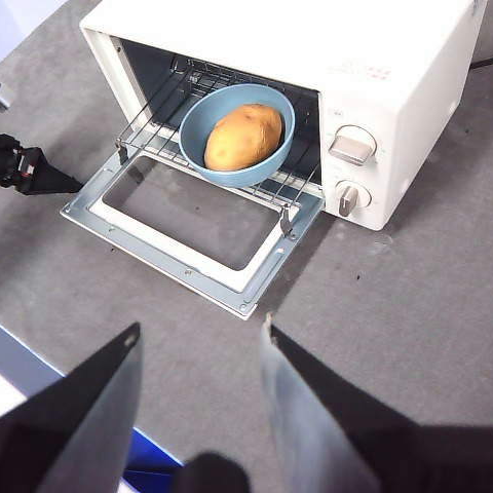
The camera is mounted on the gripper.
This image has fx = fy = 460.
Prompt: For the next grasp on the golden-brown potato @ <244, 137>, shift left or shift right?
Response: right

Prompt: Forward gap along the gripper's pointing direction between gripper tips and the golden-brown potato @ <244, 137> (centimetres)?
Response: 35.4

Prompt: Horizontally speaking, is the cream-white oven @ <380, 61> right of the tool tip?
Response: Yes.

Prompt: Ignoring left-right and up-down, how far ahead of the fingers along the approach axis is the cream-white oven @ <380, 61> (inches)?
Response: 11.1

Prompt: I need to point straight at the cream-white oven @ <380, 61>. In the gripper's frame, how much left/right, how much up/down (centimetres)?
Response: right: 14.2 and up: 7.5

